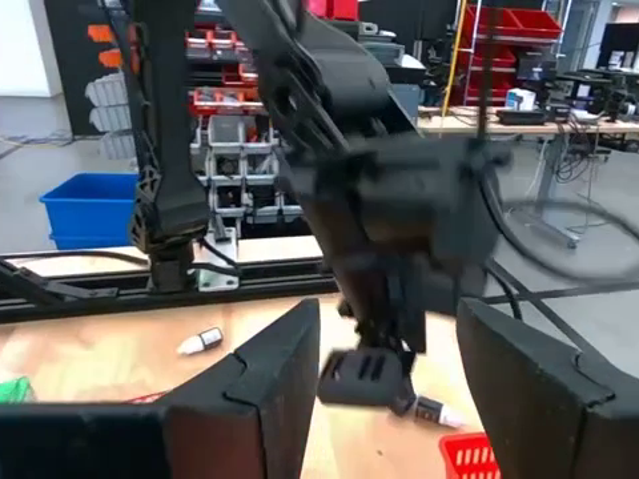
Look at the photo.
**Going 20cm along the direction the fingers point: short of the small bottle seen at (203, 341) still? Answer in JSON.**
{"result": true}

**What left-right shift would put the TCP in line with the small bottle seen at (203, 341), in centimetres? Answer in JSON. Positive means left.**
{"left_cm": 16.8}

